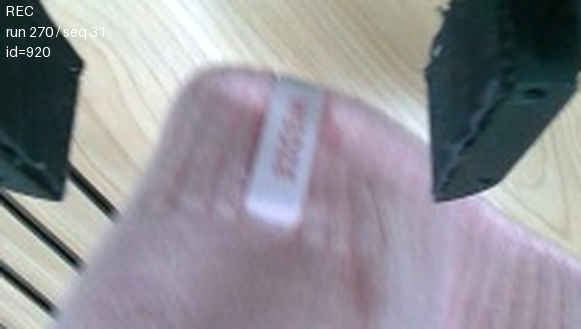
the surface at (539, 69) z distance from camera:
6.5 cm
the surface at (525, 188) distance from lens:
24.2 cm
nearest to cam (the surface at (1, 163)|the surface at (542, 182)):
the surface at (1, 163)
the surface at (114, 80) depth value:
22.5 cm
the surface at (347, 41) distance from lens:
21.4 cm
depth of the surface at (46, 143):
9.4 cm
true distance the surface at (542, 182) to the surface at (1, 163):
20.7 cm
